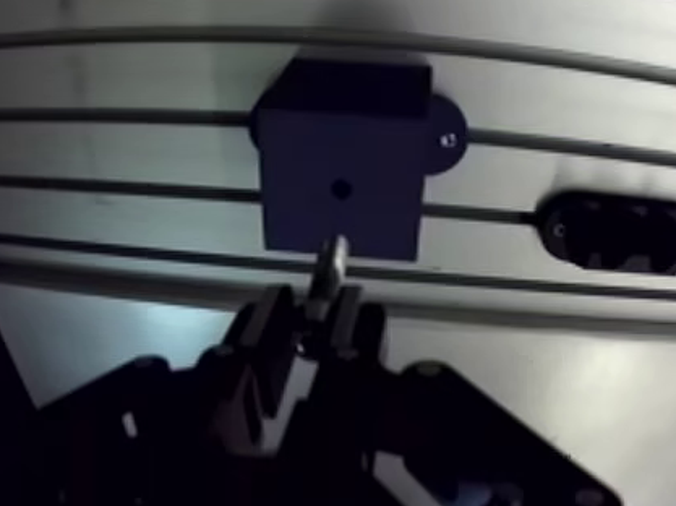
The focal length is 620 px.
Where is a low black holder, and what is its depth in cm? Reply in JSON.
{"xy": [359, 133], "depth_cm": 26.1}
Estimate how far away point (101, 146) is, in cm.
33.9
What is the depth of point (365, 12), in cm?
29.6
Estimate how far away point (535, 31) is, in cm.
30.0
